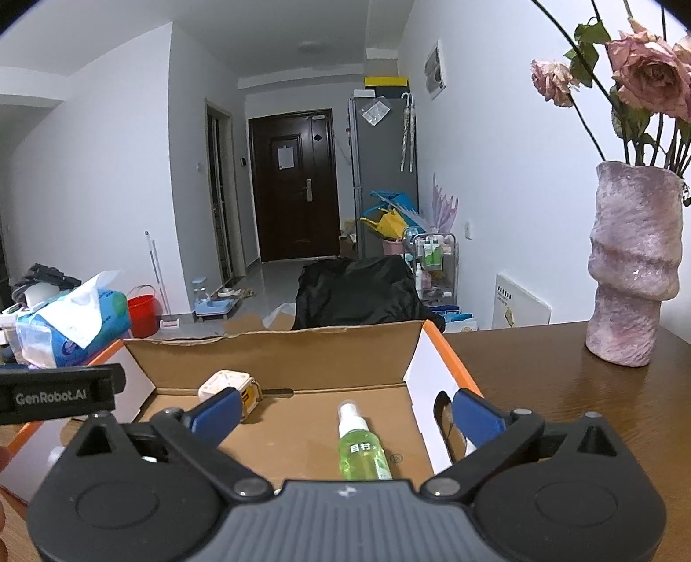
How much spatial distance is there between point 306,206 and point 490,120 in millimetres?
3497

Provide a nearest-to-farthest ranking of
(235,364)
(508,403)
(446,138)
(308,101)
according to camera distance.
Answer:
(508,403)
(235,364)
(446,138)
(308,101)

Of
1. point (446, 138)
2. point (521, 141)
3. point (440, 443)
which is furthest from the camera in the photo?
point (446, 138)

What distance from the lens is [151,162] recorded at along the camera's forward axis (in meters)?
2.187

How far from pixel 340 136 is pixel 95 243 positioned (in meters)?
3.297

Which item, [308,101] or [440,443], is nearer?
[440,443]

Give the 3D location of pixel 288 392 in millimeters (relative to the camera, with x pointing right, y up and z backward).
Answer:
(-58, -111, -313)

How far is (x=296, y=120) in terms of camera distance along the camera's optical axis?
4141 mm

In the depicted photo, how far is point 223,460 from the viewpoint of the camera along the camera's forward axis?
0.061 meters

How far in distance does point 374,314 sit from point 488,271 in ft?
1.830

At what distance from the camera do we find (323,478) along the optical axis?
0.205 metres

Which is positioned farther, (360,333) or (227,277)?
(227,277)

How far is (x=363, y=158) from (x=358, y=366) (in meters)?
2.632

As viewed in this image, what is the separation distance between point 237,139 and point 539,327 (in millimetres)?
4245

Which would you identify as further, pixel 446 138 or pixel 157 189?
pixel 157 189

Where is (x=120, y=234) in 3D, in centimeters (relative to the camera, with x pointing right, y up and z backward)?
(-191.8, 44.3, -230.8)

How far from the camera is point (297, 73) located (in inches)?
147.96

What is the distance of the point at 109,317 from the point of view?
0.306 metres

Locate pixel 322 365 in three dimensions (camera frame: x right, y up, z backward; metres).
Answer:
(-0.022, -0.080, -0.305)

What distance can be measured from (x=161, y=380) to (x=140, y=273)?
2599mm

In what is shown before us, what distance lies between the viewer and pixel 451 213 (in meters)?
1.867

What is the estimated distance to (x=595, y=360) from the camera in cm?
31.4

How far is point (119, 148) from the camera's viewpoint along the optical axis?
6.961ft
